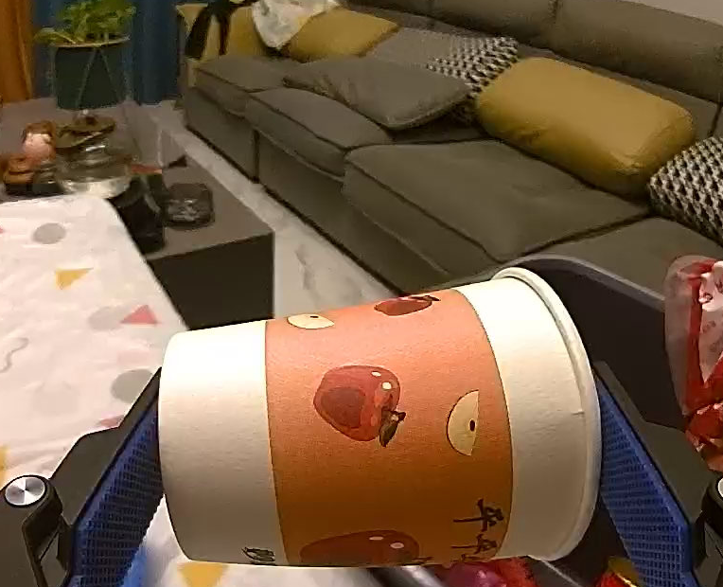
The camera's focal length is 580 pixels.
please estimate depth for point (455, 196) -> 129.4 cm.
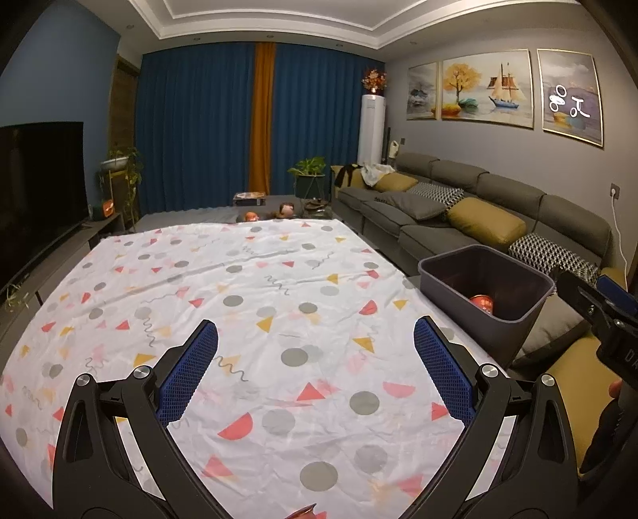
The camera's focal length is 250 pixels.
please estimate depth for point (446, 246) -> 134.1 cm.
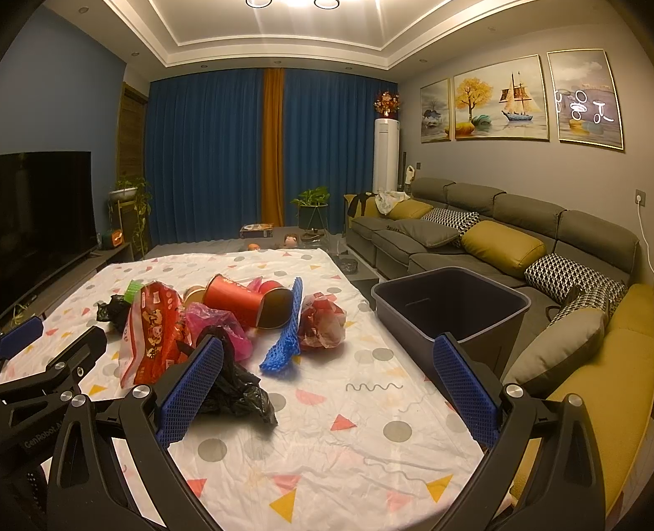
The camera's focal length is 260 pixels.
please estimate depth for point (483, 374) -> 7.2 cm.
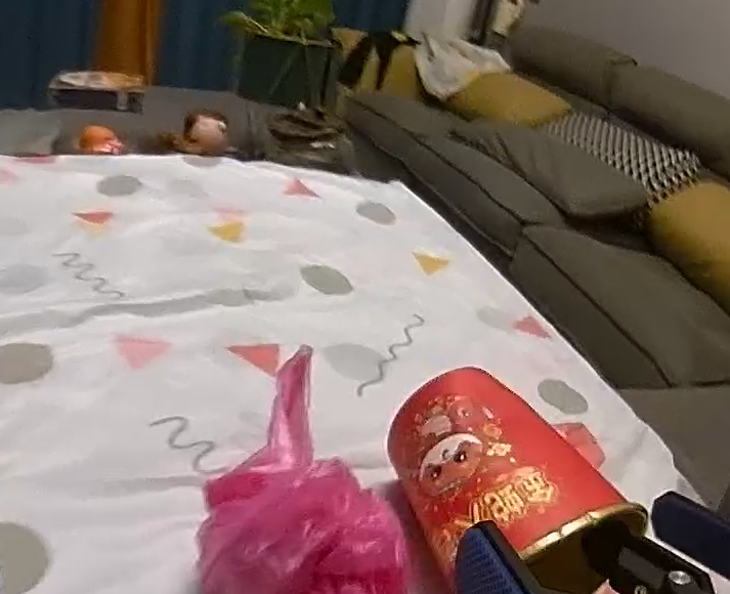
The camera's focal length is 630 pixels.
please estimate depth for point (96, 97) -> 145.8 cm.
